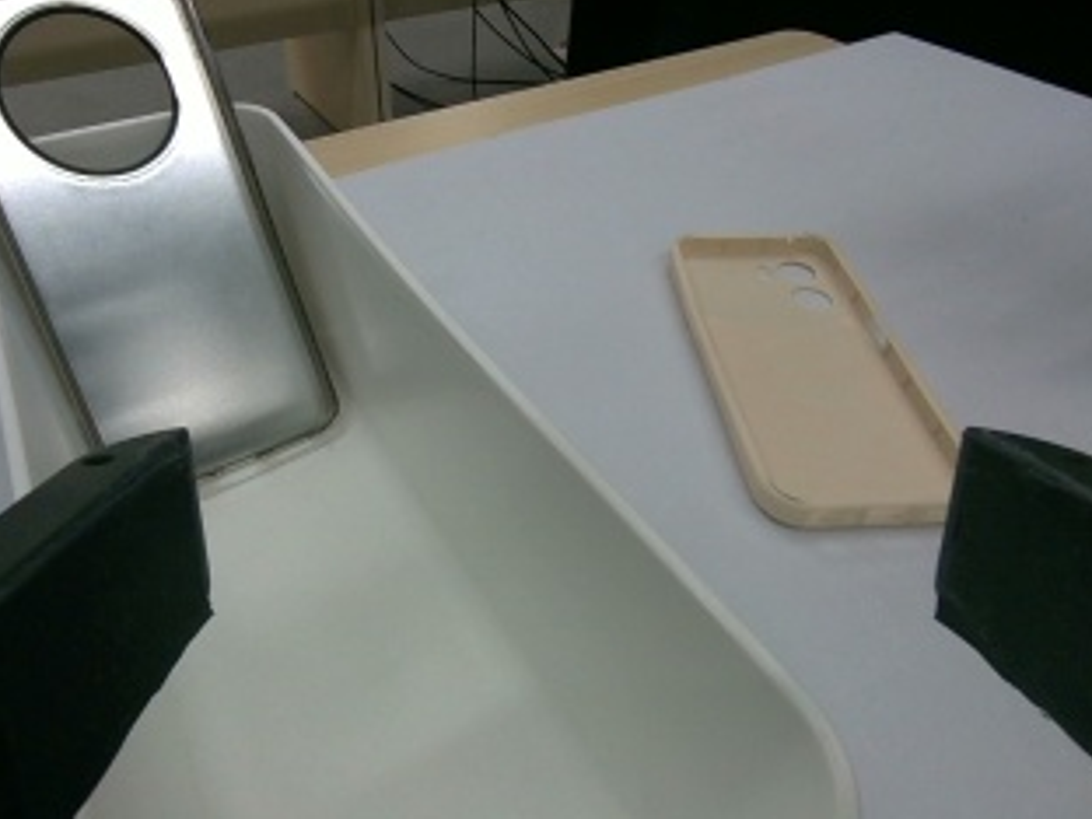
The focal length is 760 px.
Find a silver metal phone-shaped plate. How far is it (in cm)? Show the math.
Position in the image: (152, 271)
Edges: (11, 251), (247, 154)
Span in pixels = √((247 - 11)² + (251 - 154)²) = 255 px
Actual span ≈ 7.9 cm
Depth = focal length · actual span / span in pixels = 760 · 7.9 / 255 = 23.5 cm
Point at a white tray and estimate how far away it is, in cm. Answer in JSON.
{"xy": [467, 656], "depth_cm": 21.5}
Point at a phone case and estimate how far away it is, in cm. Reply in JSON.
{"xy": [841, 432], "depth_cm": 28.5}
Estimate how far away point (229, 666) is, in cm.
21.1
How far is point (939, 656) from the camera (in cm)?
22.1
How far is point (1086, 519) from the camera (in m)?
0.072
